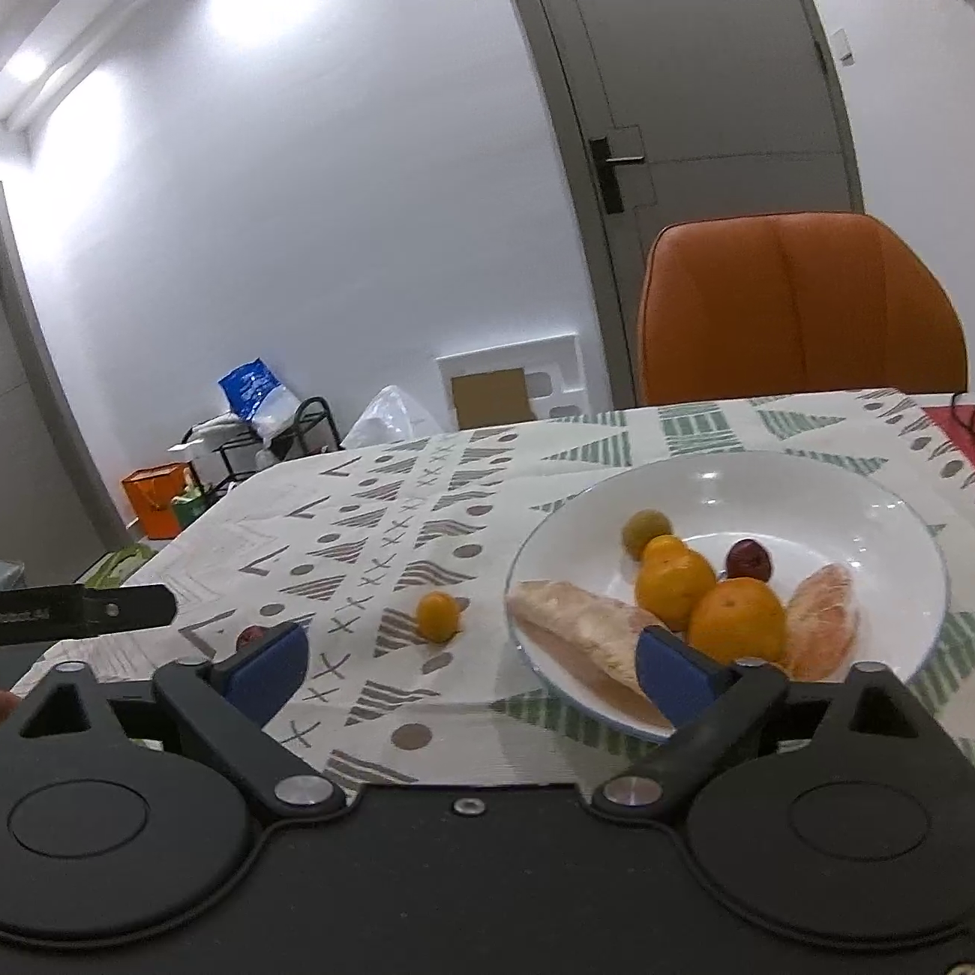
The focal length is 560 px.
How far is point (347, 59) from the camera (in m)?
1.365
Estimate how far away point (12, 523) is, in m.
1.959
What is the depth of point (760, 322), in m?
0.630
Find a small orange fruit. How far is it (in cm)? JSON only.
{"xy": [739, 621], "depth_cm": 19.6}
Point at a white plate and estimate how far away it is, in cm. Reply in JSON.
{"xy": [814, 512], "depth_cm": 26.2}
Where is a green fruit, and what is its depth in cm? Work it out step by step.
Pixel: (647, 523)
Opposite edges: (624, 547), (664, 514)
Apparent size = √((664 - 624)² + (547 - 514)²) = 52 px
True size ≈ 2.8 cm
Distance from the camera = focal length × true size / apparent size = 560 × 2.8 / 52 = 30.2 cm
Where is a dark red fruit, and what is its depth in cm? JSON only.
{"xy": [747, 560], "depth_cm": 24.4}
